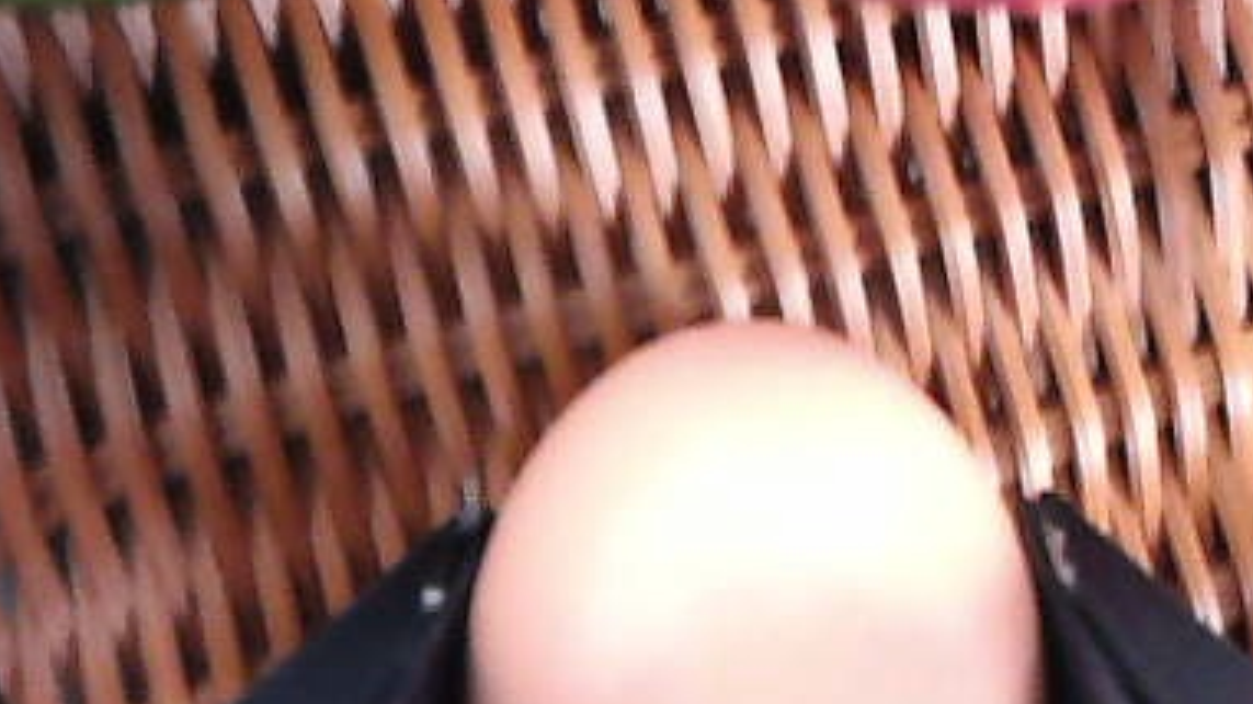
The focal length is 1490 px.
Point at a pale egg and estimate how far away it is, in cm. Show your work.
Position in the image: (761, 646)
Endpoints: (471, 654), (1037, 654)
Span in the image = 1037 − 471 = 566 px
Real span ≈ 3.9 cm
Distance from the camera = focal length × real span / span in the image = 1490 × 3.9 / 566 = 10.3 cm
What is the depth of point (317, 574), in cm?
13.2
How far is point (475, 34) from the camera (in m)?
0.132
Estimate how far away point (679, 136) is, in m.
0.133
